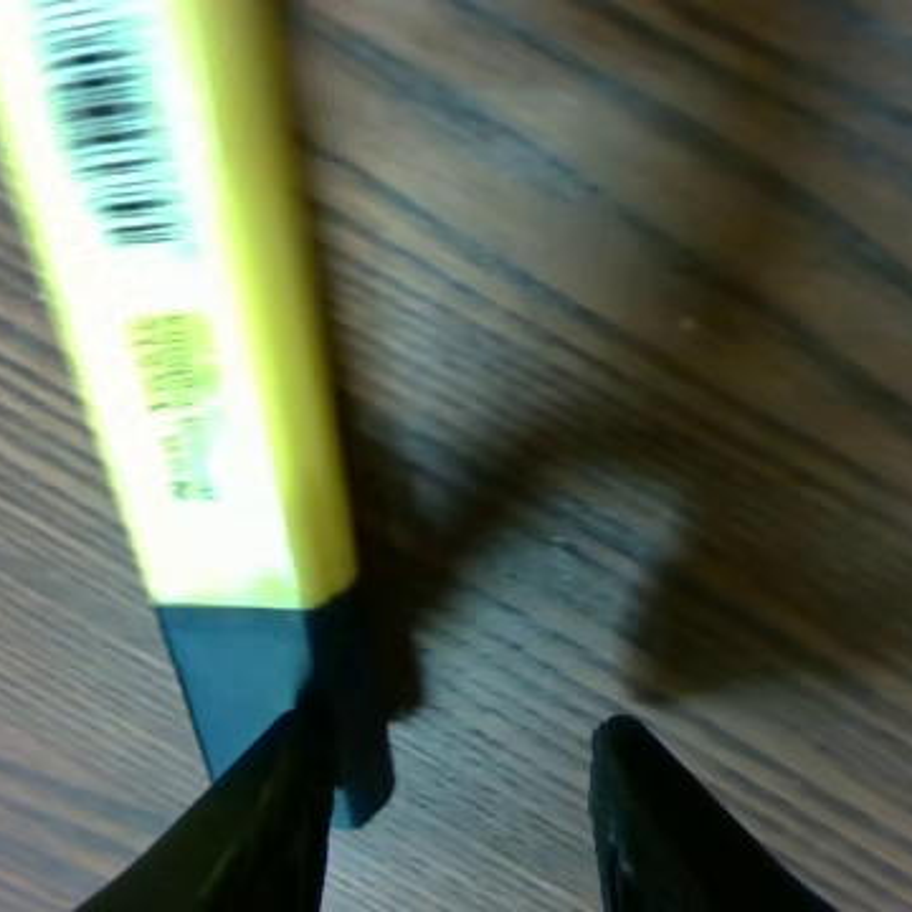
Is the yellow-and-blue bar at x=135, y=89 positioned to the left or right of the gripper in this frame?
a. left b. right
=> a.
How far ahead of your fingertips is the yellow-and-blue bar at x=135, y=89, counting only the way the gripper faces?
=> 0.010 metres
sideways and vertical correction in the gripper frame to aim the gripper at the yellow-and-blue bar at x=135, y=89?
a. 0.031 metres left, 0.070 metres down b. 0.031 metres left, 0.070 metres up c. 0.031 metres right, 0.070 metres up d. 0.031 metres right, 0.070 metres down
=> b.
